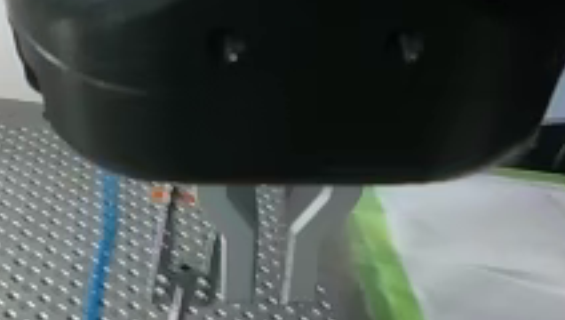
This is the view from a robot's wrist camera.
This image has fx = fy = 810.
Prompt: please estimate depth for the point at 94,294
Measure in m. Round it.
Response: 0.54 meters

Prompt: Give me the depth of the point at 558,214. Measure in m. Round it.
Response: 0.85 meters

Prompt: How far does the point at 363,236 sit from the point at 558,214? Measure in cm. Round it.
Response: 26 centimeters

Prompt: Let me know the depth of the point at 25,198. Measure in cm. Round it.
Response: 64 centimeters

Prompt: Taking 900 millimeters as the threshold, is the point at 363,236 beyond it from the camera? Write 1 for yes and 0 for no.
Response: 0

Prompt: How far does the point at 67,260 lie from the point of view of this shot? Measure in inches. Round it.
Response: 22 inches

